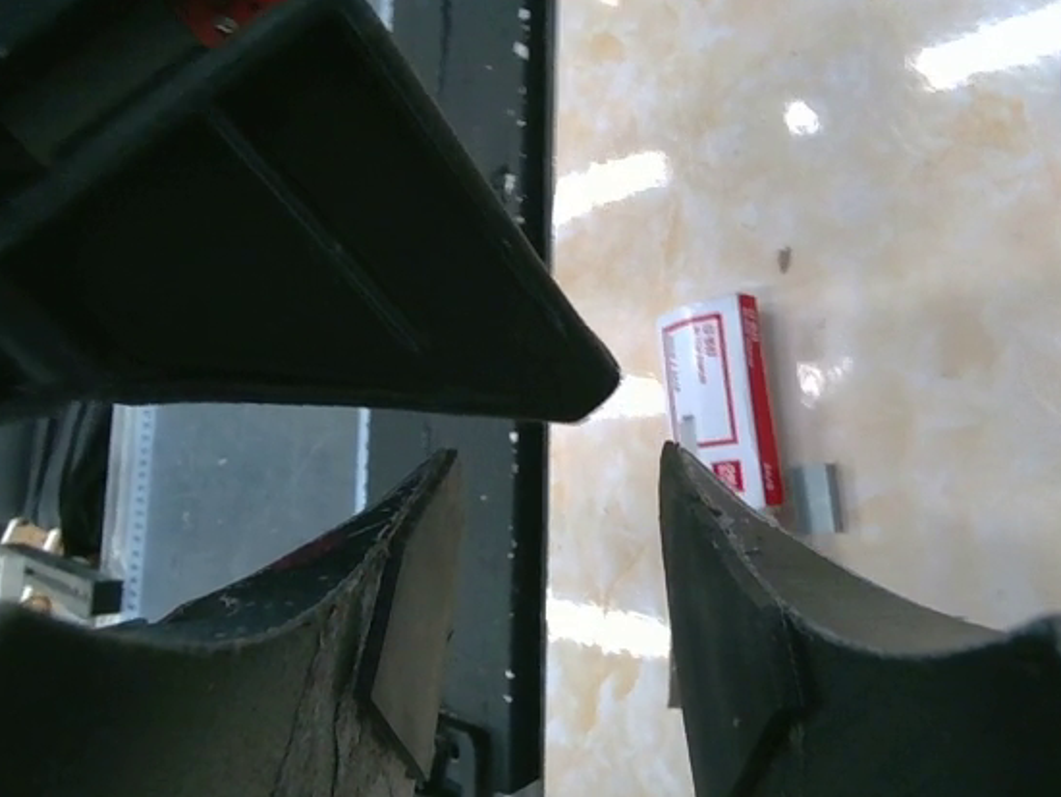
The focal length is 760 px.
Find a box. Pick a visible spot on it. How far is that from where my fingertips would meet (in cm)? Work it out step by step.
Where the fingertips would meet: pixel (561, 466), depth ≈ 14.9 cm
Box: pixel (720, 410), depth ≈ 24.3 cm
Ahead = object depth − fingertip depth = 24.3 − 14.9 = 9.4 cm
Right of the fingertips ≈ 4.9 cm
Down from the fingertips ≈ -0.5 cm
Distance = √(ahead² + right² + down²) = √(9.4² + 4.9² + (-0.5)²) = 10.6 cm
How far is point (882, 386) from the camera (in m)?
0.227
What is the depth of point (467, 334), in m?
0.122
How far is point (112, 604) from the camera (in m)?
0.673
